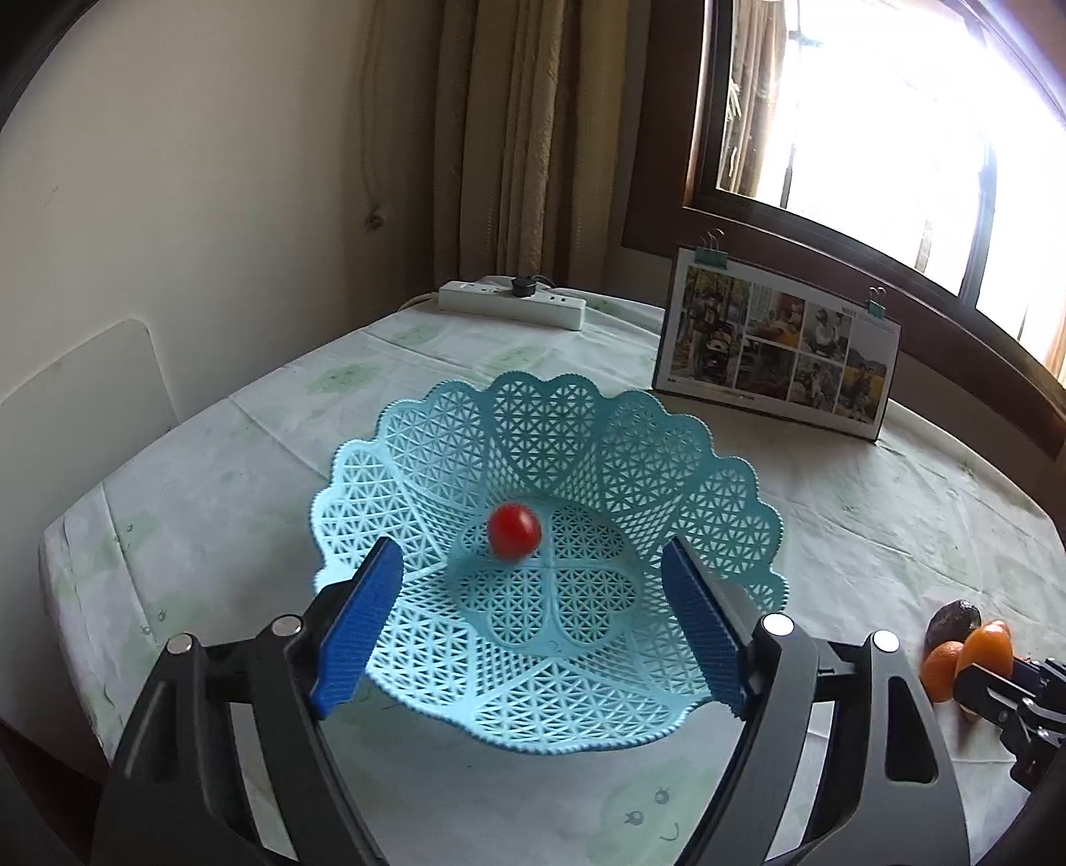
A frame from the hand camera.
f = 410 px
**Question:** Would a camera move just long enough to touch the small red tomato @ (512, 524) be too short to touch the power strip?
**Answer:** yes

**Question:** Viewing this photo on a small screen that starts at the top and scrolls down, which of the power strip or the small red tomato @ (512, 524) comes into view last?
**Answer:** the small red tomato

**Question:** If they were exactly equal in size, which would fill more of the frame: the power strip or the small red tomato @ (512, 524)?
**Answer:** the small red tomato

